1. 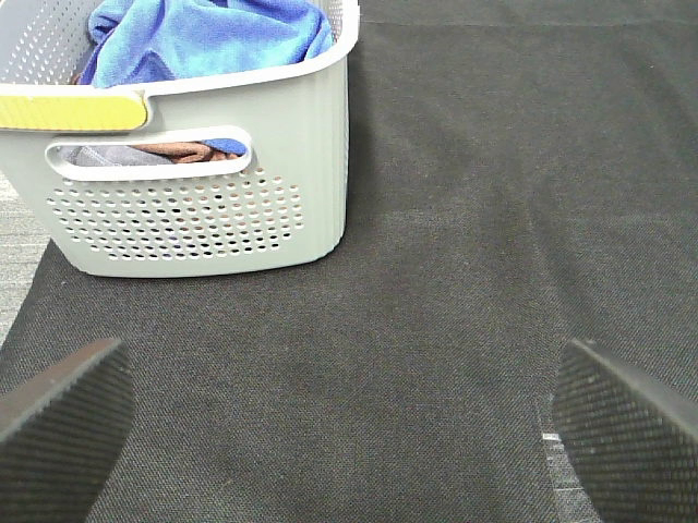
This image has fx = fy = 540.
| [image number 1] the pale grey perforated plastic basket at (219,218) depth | 0.379 m |
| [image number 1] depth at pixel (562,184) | 0.502 m |
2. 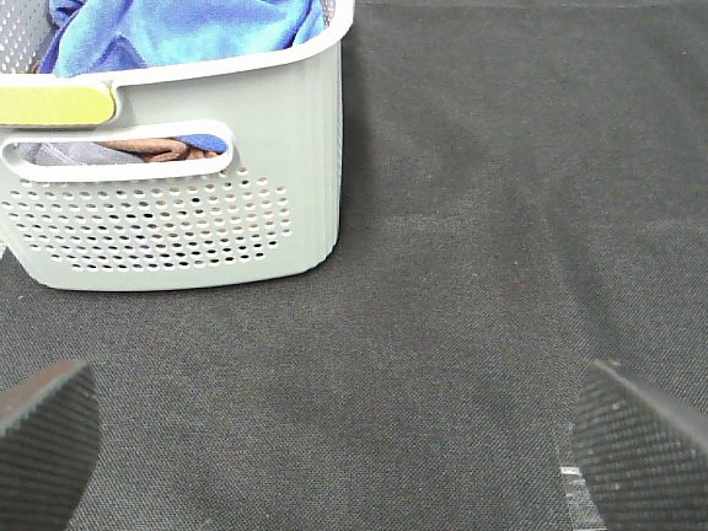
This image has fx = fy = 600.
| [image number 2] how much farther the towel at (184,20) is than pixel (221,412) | 0.129 m |
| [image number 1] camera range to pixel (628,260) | 0.443 m |
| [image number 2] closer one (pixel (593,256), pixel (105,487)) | pixel (105,487) |
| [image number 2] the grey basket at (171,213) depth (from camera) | 0.364 m |
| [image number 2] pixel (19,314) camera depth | 0.431 m |
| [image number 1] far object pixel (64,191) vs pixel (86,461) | pixel (64,191) |
